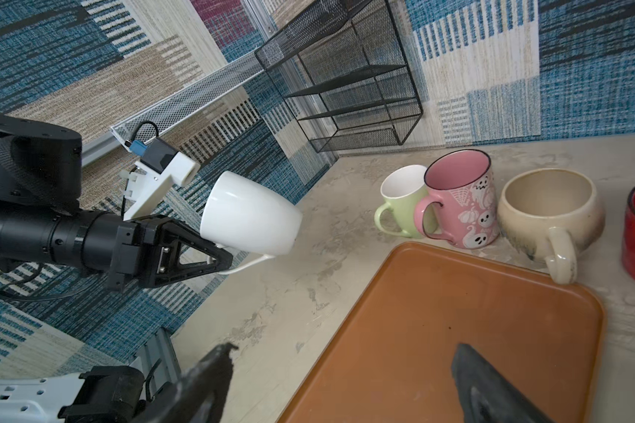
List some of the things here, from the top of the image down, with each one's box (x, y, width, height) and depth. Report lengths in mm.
- black mesh shelf organizer: [255, 0, 168, 152], 702 mm
- pink mug: [414, 149, 85, 100], 387 mm
- light green mug: [374, 165, 64, 73], 449 mm
- beige mug: [497, 168, 108, 116], 315 mm

